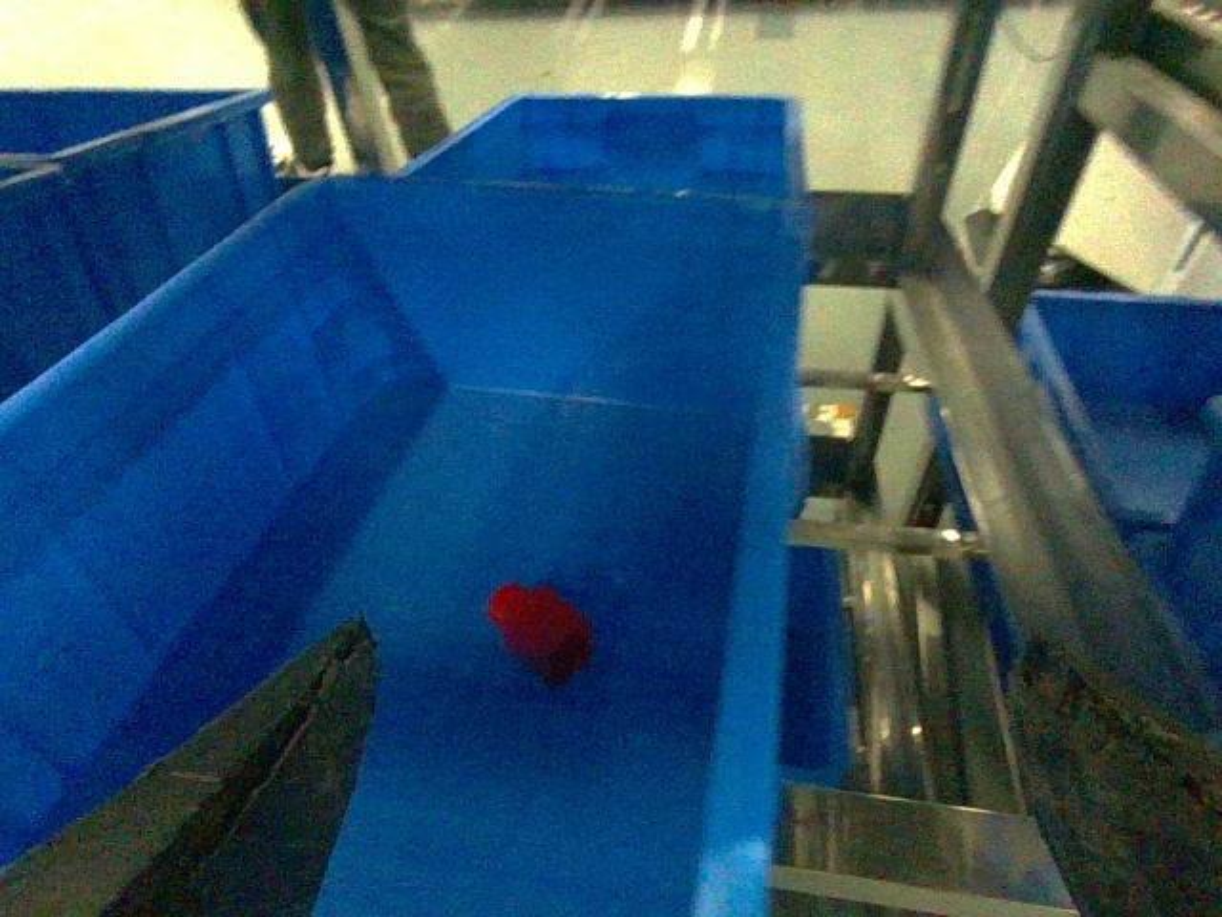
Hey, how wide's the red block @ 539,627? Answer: approximately 1.5 inches
